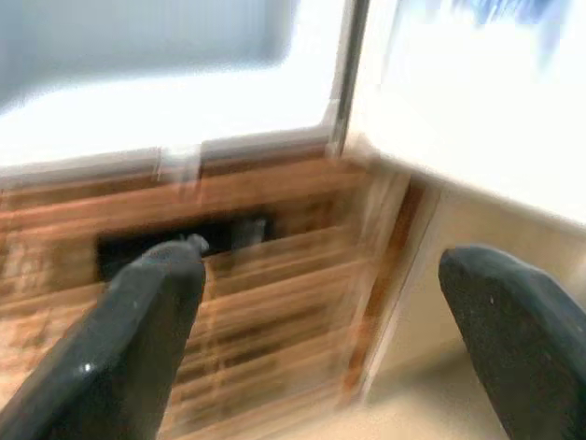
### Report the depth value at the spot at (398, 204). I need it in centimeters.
about 52.3 centimeters

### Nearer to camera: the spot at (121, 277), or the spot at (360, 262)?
the spot at (121, 277)

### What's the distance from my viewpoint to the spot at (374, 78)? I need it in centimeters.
about 35.1 centimeters

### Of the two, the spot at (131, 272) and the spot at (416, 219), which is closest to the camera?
the spot at (131, 272)

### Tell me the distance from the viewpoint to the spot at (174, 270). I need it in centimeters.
about 7.8 centimeters

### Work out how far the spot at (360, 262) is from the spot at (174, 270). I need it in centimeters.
about 54.2 centimeters

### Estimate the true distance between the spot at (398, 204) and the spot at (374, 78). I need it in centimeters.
about 21.5 centimeters

